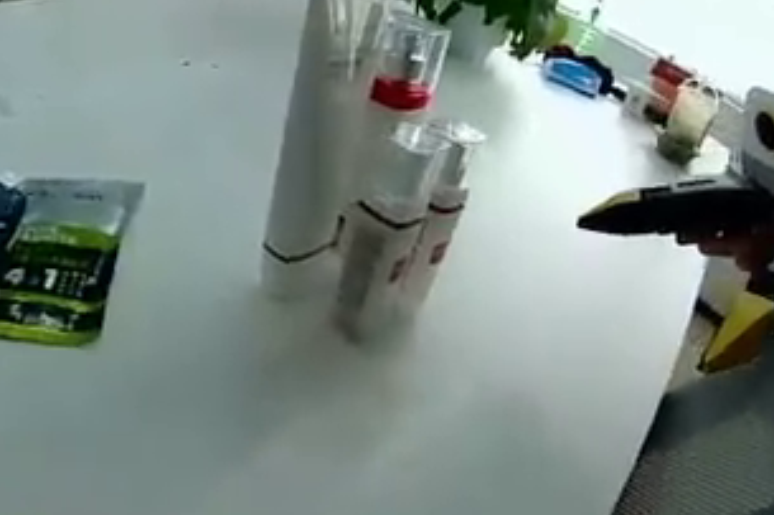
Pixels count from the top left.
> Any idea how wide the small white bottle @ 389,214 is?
0.037 m.
